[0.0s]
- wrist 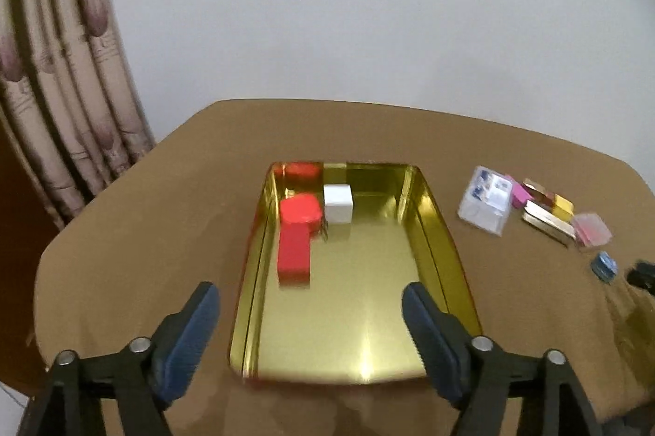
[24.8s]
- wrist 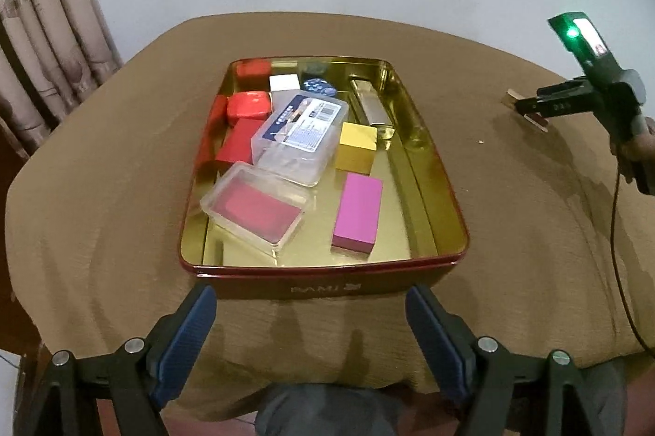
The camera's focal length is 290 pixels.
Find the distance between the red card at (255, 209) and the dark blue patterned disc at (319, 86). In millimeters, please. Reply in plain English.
From the red card at (255, 209) to the dark blue patterned disc at (319, 86) it is 155 millimetres.

